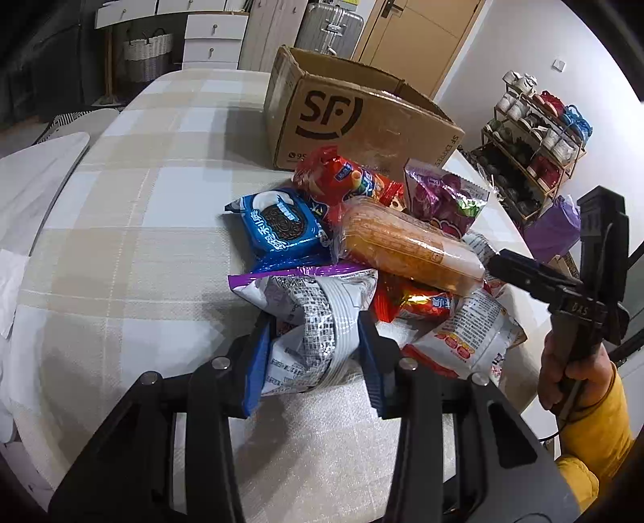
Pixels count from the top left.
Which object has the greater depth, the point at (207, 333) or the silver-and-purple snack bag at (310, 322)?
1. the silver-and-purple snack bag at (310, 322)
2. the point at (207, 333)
2
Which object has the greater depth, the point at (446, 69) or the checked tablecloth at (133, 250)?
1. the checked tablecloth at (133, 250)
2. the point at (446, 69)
2
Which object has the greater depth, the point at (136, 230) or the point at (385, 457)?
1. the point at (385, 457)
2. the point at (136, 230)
2
